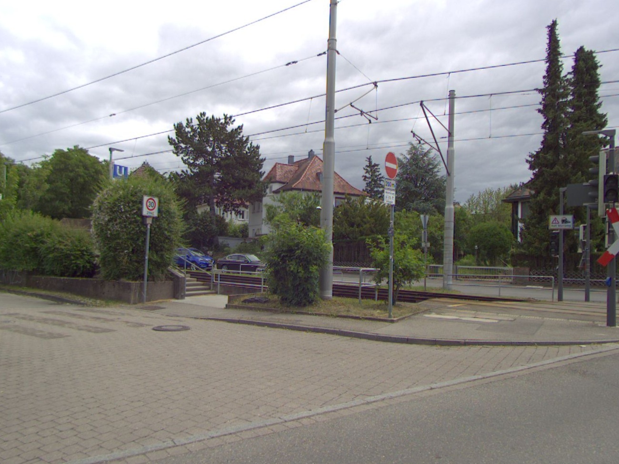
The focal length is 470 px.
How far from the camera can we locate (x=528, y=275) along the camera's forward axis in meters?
31.1

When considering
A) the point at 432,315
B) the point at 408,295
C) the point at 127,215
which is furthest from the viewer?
the point at 408,295

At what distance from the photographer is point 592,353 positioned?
7.72 meters

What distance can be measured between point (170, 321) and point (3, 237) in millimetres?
11879

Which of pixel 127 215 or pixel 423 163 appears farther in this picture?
pixel 423 163

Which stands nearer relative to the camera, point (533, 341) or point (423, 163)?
point (533, 341)

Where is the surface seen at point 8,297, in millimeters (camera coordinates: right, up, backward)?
(-9145, -1903, -13385)

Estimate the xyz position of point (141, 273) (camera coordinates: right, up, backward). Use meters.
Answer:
(-5.26, -1.26, -14.18)

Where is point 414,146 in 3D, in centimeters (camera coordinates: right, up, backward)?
(1274, 1008, -5978)

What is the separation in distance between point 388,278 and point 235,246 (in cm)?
3172

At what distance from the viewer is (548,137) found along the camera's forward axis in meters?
30.6

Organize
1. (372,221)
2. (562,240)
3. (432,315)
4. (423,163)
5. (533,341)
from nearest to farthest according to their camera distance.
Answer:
(533,341) < (432,315) < (562,240) < (372,221) < (423,163)

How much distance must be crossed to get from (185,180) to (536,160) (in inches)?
1197

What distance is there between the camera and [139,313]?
11022 mm

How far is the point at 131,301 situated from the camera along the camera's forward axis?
1337cm

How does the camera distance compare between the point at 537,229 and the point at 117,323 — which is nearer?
the point at 117,323

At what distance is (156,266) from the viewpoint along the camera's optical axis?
14.7m

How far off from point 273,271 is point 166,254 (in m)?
4.15

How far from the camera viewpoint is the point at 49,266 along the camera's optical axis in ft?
54.5

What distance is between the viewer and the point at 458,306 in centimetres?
1287

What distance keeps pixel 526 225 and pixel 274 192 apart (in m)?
24.6

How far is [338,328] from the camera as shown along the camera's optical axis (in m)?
9.38

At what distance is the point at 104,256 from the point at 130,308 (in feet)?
10.1
